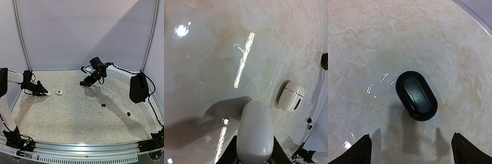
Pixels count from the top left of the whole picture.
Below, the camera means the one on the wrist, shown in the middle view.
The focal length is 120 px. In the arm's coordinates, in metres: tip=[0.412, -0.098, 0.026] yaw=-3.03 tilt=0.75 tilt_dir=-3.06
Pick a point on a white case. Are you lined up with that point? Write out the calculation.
White case: pixel (254, 131)
Where the gripper would land if it went straight down: (233, 122)
Error right in the picture ≈ -0.009 m (as if seen from straight overhead; perspective puts the point's pixel right of the landing spot)
Error up in the picture ≈ 0.029 m (as if seen from straight overhead; perspective puts the point's pixel below the landing spot)
Picture right, in the arm's axes = (cos(yaw), sin(yaw)) = (cos(-3.03), sin(-3.03)) = (-0.994, -0.111)
Picture up, in the arm's axes = (-sin(yaw), cos(yaw)) = (0.111, -0.994)
Move = error right · picture right + error up · picture up = -0.009 · (-0.994, -0.111) + 0.029 · (0.111, -0.994) = (0.012, -0.028) m
Target = tip + move = (0.412, -0.098) + (0.012, -0.028) = (0.424, -0.126) m
Distance to move = √(0.012² + (-0.028)²) = 0.030 m
Lined up (within 0.02 m)? 0.030 ≥ 0.02, so no
